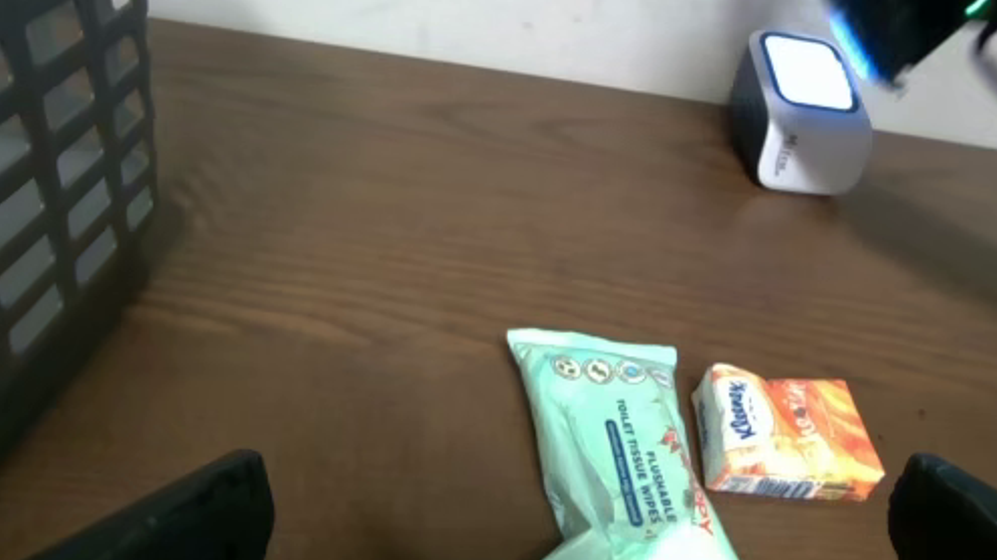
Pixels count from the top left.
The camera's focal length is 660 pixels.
To land the fingertips on the wipes packet at pixel (645,550), translate the gripper 25mm right, 122mm down and 90mm forward.
To line up with the small orange-white packet at pixel (784,438), the gripper must shift right.
The small orange-white packet at pixel (784,438) lies ahead of the gripper tips, along the gripper axis, by 145mm.
